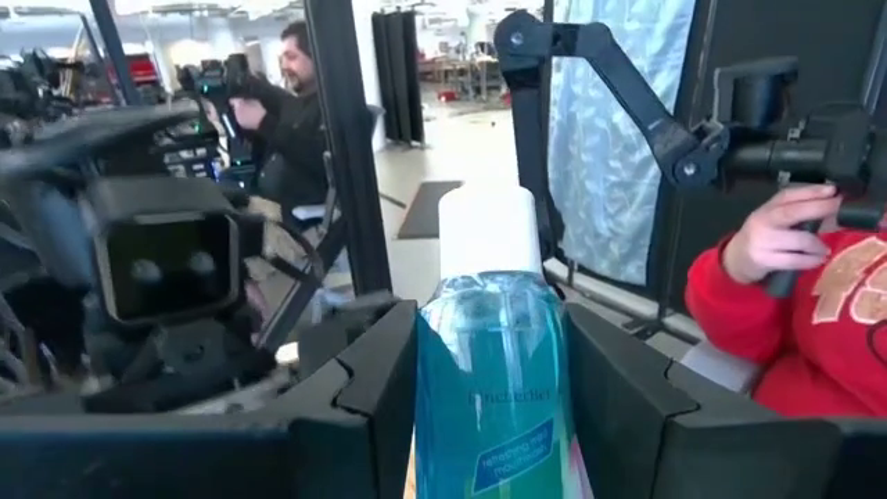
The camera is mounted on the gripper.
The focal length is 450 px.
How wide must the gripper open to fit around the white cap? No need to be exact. 0.02 m
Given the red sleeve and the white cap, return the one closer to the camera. The white cap
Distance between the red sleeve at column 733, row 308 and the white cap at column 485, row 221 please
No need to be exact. 0.51 m
